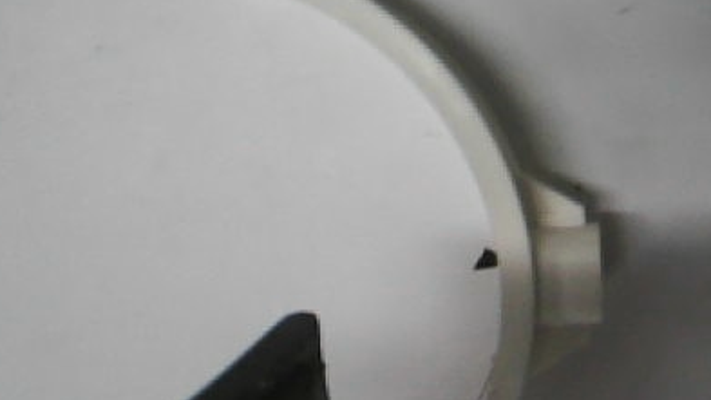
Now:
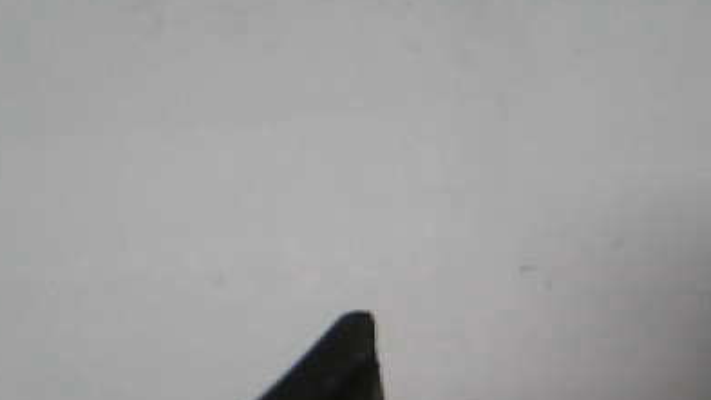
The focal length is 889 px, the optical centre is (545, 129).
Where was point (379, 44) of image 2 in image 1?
out of view
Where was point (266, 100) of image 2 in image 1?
out of view
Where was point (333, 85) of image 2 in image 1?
out of view
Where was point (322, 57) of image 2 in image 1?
out of view
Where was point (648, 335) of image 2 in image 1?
out of view
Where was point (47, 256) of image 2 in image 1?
out of view
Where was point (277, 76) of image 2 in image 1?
out of view
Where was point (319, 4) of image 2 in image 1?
out of view
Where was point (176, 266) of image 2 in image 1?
out of view
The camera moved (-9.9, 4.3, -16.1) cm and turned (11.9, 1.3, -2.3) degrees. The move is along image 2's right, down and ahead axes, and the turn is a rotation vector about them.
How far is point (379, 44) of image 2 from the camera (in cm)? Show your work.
Same point in image 1: out of view, so can't triangulate
Depth by eye: about 32.8 cm
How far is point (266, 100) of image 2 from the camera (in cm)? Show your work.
Same point in image 1: out of view, so can't triangulate
Depth by eye: about 32.5 cm
